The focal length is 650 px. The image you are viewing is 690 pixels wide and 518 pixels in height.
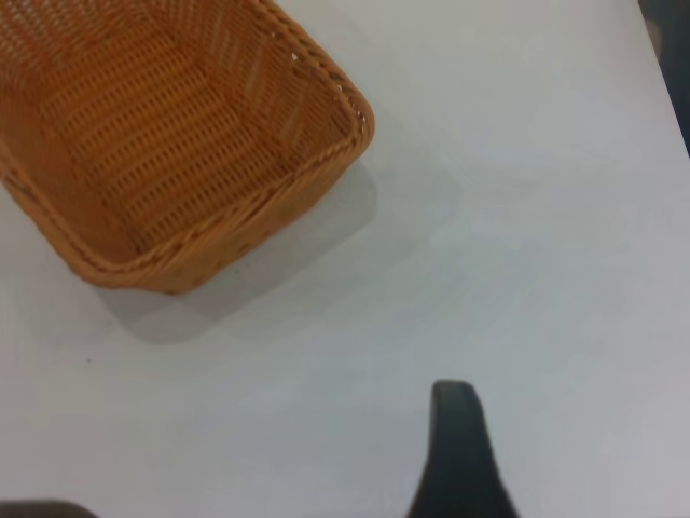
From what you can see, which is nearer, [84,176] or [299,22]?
[84,176]

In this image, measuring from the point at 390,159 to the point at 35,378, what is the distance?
28.7cm

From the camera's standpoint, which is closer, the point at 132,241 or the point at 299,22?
the point at 132,241

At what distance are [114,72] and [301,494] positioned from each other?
1.097 ft

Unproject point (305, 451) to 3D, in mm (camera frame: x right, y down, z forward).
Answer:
(-21, 115, 403)

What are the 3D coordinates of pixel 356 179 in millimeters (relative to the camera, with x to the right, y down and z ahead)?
(12, -63, 487)

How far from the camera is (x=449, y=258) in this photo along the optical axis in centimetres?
46.0

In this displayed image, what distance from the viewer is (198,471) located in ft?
1.302

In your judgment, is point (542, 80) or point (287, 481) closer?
point (287, 481)

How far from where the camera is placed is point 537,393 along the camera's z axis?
1.384 ft

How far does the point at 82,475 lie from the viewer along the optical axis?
0.394 metres

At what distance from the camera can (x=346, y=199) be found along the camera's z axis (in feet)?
1.572

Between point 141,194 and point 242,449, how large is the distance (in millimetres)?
189

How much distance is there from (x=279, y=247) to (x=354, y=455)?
15.1 cm

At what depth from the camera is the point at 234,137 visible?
48.4cm

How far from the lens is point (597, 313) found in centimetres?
44.6

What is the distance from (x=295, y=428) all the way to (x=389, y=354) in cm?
7.7

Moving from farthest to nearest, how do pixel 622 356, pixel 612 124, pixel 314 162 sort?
pixel 612 124, pixel 622 356, pixel 314 162

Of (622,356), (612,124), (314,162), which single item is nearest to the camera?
(314,162)

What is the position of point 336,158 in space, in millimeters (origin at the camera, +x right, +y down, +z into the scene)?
(-2, -59, 367)

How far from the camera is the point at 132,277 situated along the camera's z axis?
0.324 meters

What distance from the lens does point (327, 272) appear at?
1.489ft

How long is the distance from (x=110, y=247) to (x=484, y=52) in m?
0.335
